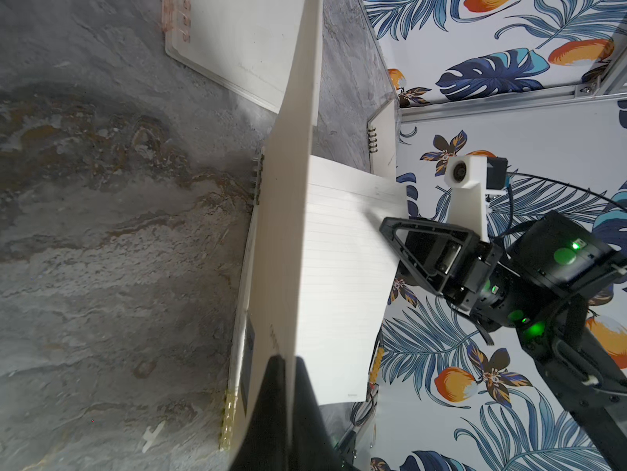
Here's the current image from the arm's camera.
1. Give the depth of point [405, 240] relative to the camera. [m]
0.311 m
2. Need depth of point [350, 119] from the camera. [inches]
17.0 in
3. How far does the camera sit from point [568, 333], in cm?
31.0 cm
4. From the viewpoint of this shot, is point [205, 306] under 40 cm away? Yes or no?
Yes
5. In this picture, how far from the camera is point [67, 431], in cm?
13.2 cm
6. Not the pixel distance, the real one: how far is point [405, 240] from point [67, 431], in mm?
309 mm
